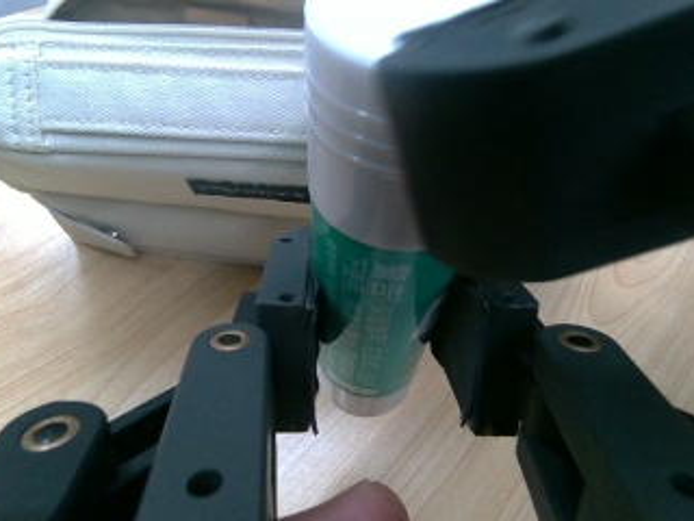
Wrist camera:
Q1. Please report the distance between the lens and the spot at pixel (105, 37).
[A] 518 mm
[B] 257 mm
[C] 127 mm
A1. C

Q2. camera to the spot at pixel (24, 309) distance pls
[A] 197 mm
[B] 116 mm
[C] 68 mm
[D] 336 mm
A2. A

Q3. Find the distance between the spot at pixel (517, 318) and the camera.
[A] 123 mm
[B] 78 mm
A3. B

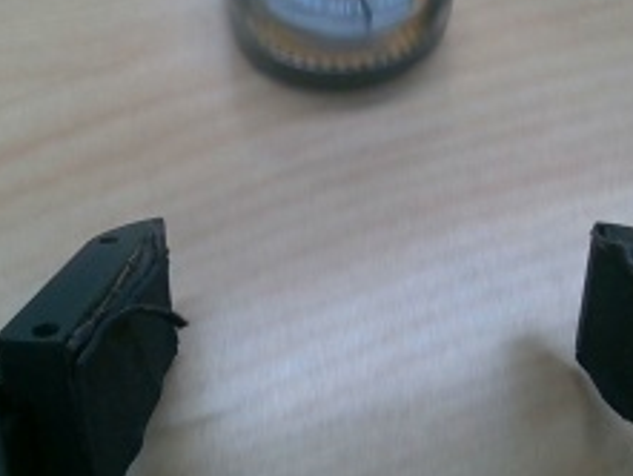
Q4. Please report the distance between the lens and the spot at pixel (98, 468).
[A] 135 mm
[B] 272 mm
[C] 67 mm
A4. C

Q5. camera to the spot at pixel (293, 371) distance pls
[A] 104 mm
[B] 62 mm
A5. A

Q6. Find the distance between the spot at pixel (600, 305) and the camera.
[A] 49 mm
[B] 86 mm
[C] 151 mm
A6. B

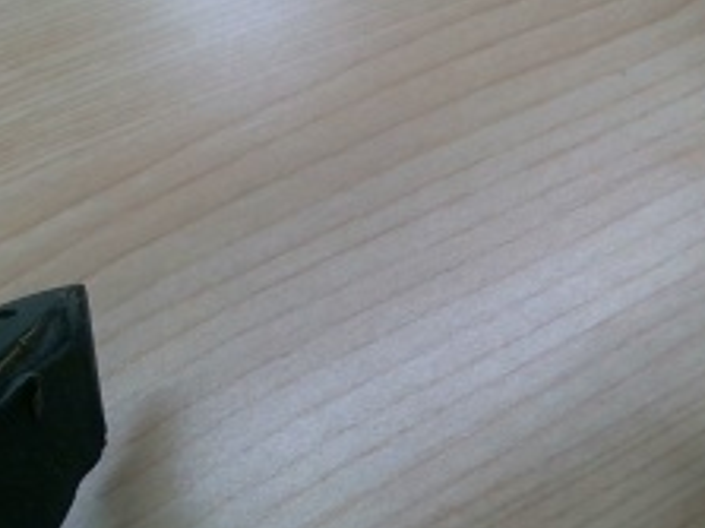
Q7. Please report the distance between the lens and the spot at pixel (1, 390).
[A] 113 mm
[B] 68 mm
[C] 41 mm
A7. B

Q8. camera to the spot at pixel (368, 222) distance pls
[A] 576 mm
[B] 56 mm
[C] 264 mm
[D] 121 mm
A8. D

Q9. Find the distance between the spot at pixel (453, 128) and the camera.
[A] 617 mm
[B] 368 mm
[C] 219 mm
[D] 131 mm
A9. D

